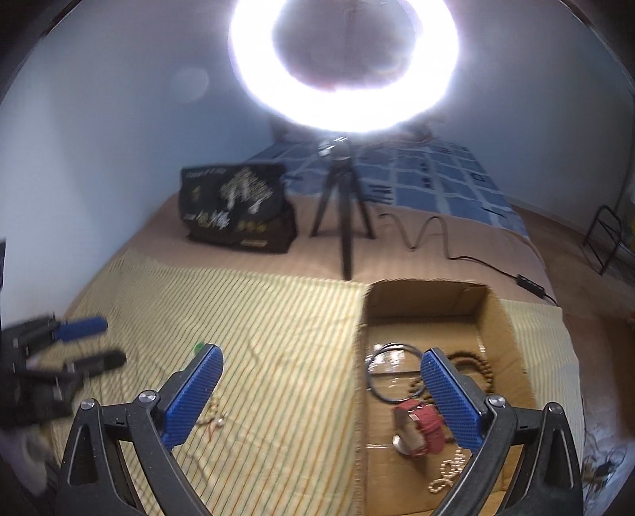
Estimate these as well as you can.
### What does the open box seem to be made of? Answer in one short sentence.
It seems to be made of brown cardboard.

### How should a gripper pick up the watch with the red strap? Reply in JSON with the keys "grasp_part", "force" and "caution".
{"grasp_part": "the red strap", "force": "gentle", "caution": "avoid pressing on the watch face or snagging the beads nearby"}

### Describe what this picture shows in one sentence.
A gripper with blue pads reaches over a bed with a striped cloth, where an open box holds a watch and jewelry, with a dark bag and a lit ring light on a tripod behind it.

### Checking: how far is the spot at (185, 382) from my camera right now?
7.5 centimetres

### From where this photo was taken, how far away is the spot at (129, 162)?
43.8 centimetres

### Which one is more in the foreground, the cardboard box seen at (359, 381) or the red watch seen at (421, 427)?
The red watch

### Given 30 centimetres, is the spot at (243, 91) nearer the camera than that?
No

